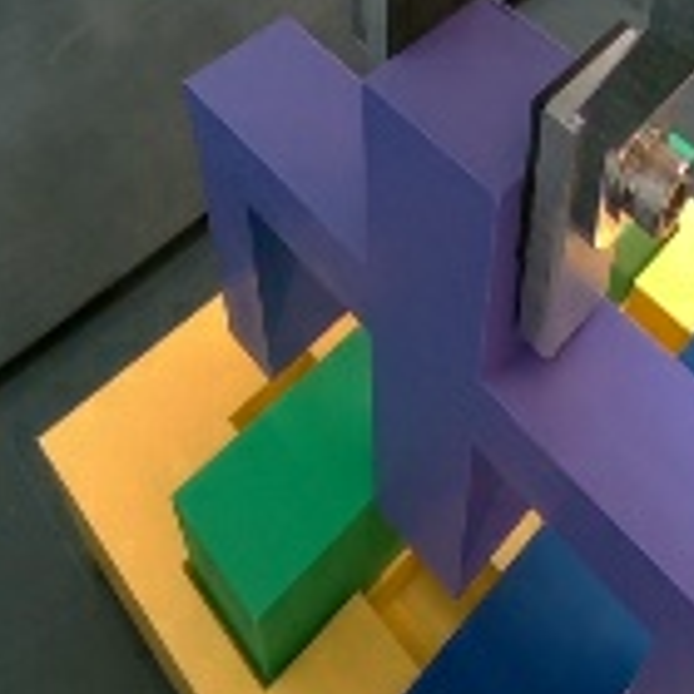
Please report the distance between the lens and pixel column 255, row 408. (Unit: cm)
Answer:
Close to 26.2 centimeters.
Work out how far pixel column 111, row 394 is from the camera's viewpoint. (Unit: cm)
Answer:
It's 26.2 centimeters away.
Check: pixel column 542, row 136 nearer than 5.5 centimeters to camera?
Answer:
No
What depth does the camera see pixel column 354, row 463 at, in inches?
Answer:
Roughly 8.3 inches.
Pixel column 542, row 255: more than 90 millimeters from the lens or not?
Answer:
Yes
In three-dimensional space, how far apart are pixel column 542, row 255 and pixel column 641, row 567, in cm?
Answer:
Around 4.3 centimeters.
